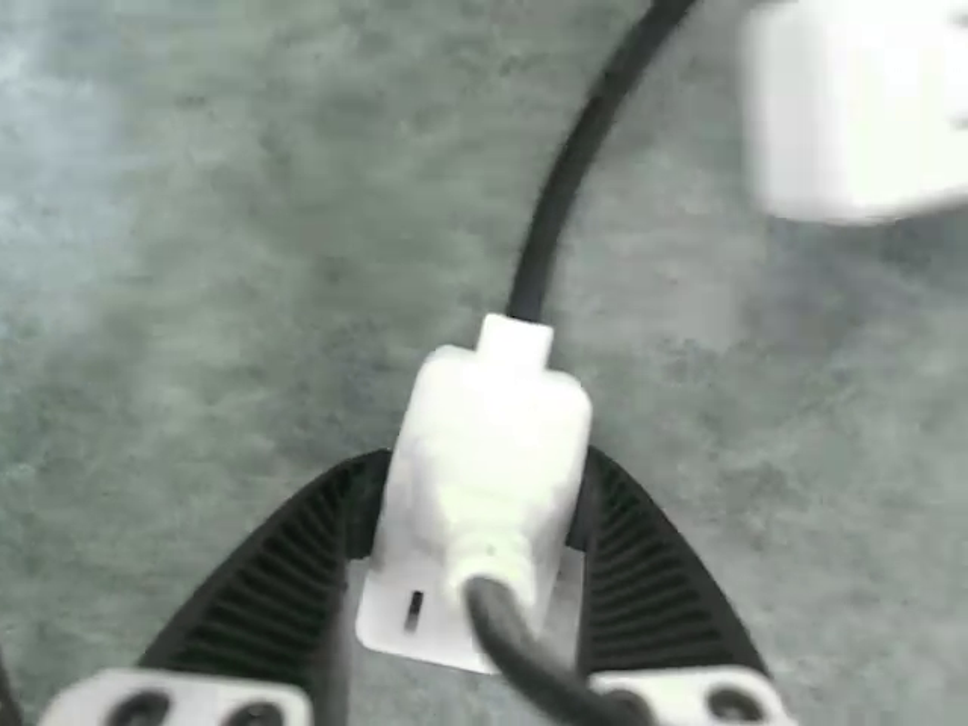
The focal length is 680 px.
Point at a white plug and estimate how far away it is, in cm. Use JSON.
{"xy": [492, 445], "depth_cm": 11.5}
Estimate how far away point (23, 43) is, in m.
0.116
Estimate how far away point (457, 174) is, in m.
0.117
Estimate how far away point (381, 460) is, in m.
0.128
